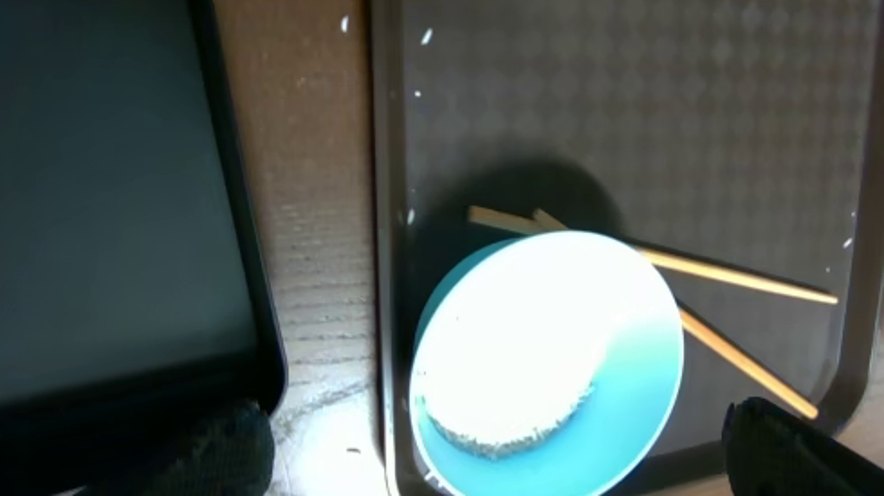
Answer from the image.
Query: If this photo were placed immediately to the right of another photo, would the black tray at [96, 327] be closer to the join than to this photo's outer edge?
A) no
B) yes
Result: B
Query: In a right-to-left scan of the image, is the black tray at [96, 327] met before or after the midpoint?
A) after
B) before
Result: A
